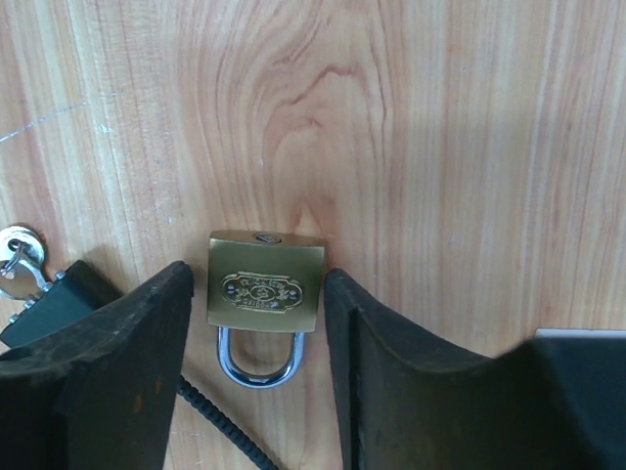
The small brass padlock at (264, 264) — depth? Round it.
14 cm.
